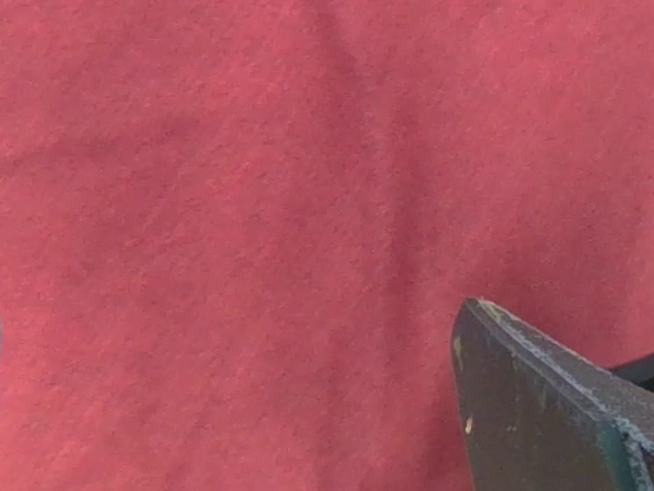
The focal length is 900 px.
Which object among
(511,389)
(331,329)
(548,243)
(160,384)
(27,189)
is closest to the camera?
(511,389)

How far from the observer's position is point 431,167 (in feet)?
1.260

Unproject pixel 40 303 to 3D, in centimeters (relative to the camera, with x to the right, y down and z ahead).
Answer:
(-10.7, 2.1, 32.6)

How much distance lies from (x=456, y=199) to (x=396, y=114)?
0.146ft

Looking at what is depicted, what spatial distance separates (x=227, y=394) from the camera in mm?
355

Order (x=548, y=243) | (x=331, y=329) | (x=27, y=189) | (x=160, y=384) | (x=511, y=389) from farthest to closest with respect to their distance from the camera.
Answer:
(x=548, y=243)
(x=331, y=329)
(x=160, y=384)
(x=27, y=189)
(x=511, y=389)

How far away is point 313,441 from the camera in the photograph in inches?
14.50

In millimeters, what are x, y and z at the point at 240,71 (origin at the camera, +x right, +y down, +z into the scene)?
(-35, -69, 352)

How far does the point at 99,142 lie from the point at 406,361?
15.5cm

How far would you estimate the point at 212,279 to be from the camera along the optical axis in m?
0.351

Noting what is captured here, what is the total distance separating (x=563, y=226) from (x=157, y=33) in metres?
0.195

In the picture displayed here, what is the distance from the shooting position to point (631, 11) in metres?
0.419

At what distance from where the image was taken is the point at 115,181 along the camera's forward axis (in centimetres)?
33.5

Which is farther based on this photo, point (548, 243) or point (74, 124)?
point (548, 243)

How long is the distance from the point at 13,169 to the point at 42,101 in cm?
2.8

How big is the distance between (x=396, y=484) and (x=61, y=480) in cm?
13.7

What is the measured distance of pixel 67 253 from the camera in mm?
329

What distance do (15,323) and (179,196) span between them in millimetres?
78

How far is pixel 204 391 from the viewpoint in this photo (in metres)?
0.351

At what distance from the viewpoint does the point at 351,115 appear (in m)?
0.370

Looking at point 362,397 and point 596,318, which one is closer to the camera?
point 362,397

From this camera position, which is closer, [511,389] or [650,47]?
[511,389]

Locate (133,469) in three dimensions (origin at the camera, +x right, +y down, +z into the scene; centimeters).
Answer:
(-7.5, 8.6, 34.2)
